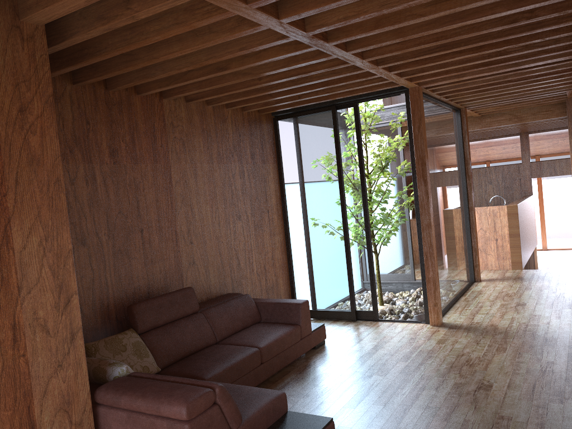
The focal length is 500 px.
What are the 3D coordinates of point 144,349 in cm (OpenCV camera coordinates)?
(-100, 88, 330)

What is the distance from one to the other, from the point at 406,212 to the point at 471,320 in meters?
2.40

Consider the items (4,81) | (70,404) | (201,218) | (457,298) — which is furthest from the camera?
(457,298)

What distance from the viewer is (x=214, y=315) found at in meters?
3.99

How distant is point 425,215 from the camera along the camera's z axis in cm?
473

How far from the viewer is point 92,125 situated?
347 centimetres

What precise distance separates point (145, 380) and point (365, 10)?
219 cm

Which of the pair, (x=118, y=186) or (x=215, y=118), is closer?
(x=118, y=186)

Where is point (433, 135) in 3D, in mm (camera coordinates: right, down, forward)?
(1501, -880, 5325)

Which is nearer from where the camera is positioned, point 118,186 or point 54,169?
point 54,169

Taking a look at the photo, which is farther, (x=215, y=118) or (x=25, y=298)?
(x=215, y=118)

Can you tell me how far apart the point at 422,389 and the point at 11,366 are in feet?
8.16

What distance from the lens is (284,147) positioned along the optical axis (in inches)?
216

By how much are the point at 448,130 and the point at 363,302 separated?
2.35 meters

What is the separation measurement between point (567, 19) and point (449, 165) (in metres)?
2.85

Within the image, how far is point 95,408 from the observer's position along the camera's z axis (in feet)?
7.99

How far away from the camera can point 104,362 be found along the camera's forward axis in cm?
270

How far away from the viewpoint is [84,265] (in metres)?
3.34

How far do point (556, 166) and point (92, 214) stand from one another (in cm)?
828

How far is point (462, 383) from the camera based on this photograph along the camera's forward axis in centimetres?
340

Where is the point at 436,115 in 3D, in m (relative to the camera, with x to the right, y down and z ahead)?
(1.58, -1.13, 5.48)

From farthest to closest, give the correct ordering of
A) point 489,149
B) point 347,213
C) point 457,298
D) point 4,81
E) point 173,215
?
point 489,149 > point 457,298 > point 347,213 > point 173,215 > point 4,81

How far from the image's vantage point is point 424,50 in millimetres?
3535
